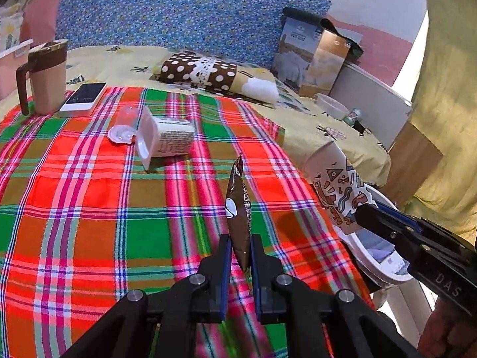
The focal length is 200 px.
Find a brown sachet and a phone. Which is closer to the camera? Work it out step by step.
Brown sachet: at (237, 199), depth ≈ 12.1 cm
Phone: at (81, 103), depth ≈ 24.5 cm
Compare the depths: 12.1 < 24.5
Answer: brown sachet
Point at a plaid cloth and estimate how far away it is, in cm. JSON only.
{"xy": [78, 227], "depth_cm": 13.6}
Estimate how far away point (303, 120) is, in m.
0.759
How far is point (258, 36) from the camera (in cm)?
110.5
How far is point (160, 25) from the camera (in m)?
0.862
